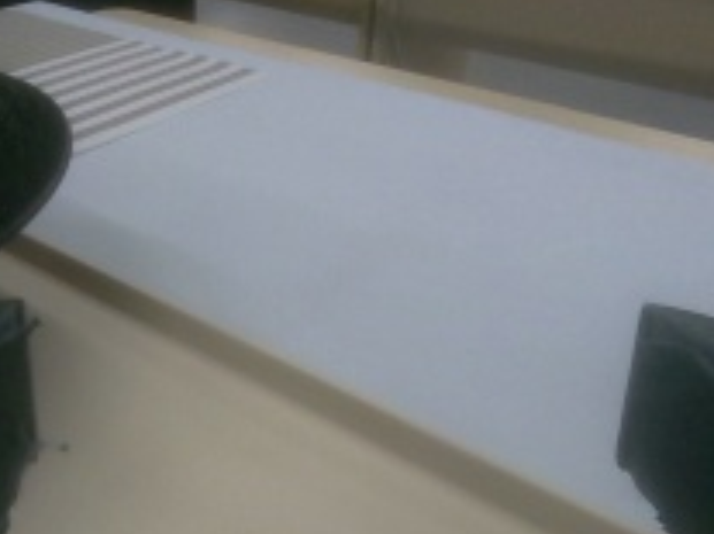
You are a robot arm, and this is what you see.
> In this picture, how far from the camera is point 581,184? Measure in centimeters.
41.8
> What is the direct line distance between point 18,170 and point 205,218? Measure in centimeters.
14.2
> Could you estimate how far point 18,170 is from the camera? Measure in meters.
0.214
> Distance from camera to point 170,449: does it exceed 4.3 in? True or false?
true
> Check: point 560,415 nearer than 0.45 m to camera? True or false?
true
